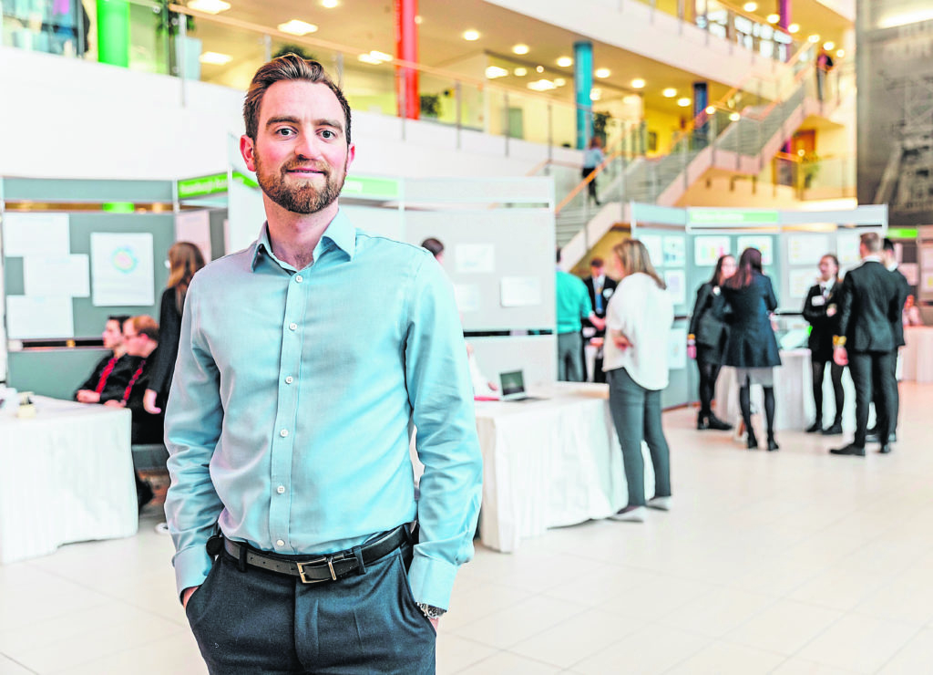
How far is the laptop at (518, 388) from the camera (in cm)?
503.9
